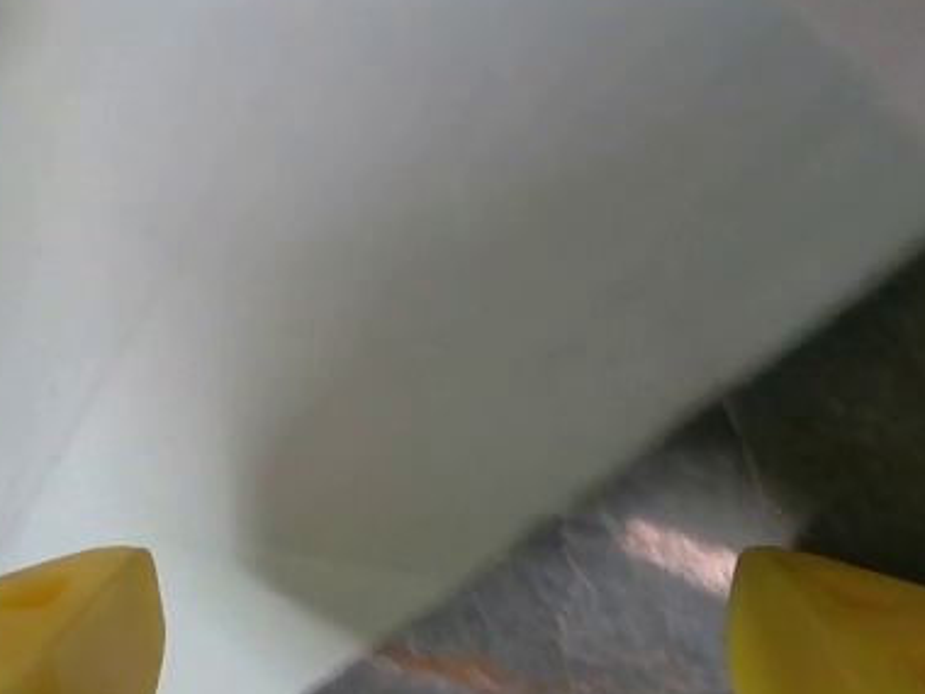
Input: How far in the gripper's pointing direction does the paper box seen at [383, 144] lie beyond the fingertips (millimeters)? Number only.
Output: 10
